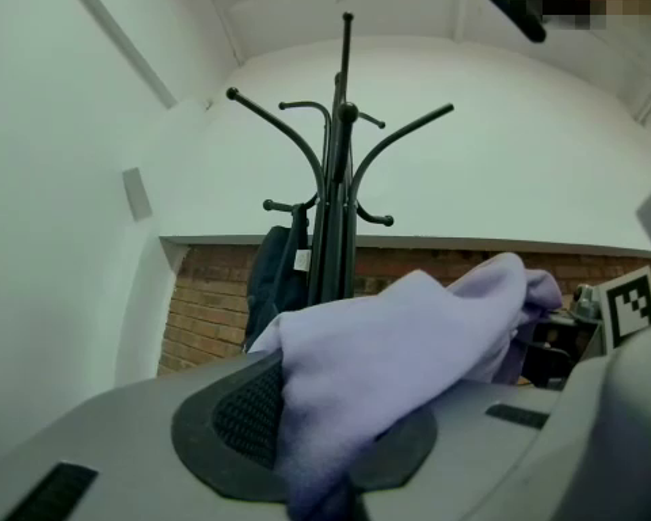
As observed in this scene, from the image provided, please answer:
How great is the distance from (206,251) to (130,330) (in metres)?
0.462

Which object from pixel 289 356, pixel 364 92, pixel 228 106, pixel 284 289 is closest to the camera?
pixel 289 356

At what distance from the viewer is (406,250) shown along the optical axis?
681 millimetres

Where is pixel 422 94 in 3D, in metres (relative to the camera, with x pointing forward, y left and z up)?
(0.731, -0.459, 0.726)

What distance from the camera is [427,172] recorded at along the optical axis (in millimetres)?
600

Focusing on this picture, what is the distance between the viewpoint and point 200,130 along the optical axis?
90.9 centimetres

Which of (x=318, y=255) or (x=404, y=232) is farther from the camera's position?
(x=404, y=232)

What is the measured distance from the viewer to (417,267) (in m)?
0.659

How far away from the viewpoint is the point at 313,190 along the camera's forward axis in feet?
2.090

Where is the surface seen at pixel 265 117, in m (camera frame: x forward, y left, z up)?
(0.265, 0.087, 0.222)

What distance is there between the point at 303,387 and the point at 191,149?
121.0 centimetres

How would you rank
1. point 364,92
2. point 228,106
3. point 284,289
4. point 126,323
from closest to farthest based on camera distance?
point 284,289
point 126,323
point 364,92
point 228,106

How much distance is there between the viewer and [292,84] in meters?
0.893

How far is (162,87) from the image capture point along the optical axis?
0.628m

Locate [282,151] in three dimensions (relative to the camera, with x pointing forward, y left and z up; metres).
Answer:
(0.720, 0.157, 0.426)

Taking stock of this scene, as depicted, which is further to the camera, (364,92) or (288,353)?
(364,92)

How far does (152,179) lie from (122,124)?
0.310m

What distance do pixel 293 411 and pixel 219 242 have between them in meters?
0.739

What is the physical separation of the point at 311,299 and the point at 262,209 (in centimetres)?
49.7

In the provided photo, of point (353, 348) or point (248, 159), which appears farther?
point (248, 159)

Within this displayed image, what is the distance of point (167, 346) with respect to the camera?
0.683m

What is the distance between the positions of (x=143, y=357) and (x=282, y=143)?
106.7 cm

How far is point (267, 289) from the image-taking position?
24.8 cm
